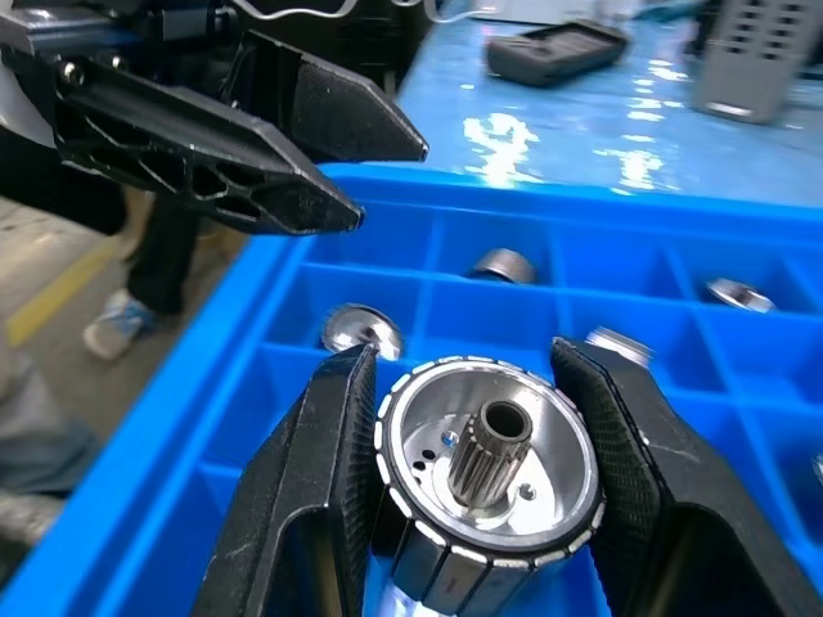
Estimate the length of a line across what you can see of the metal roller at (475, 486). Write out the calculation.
Actual size ~ 3.1 cm
Edge pixels: (385, 485), (600, 488)
Apparent size = sqrt((600 - 385)**2 + (488 - 485)**2) = 215 px
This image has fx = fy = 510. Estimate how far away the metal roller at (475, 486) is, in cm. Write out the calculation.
Depth = focal length * actual size / apparent size = 510 * 3.1 / 215 = 7.4 cm
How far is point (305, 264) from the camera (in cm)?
22.0
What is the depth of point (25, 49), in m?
0.105
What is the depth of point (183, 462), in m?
0.138
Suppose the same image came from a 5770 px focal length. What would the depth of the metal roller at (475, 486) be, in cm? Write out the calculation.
Depth = focal length * actual size / apparent size = 5770 * 3.1 / 215 = 83.2 cm
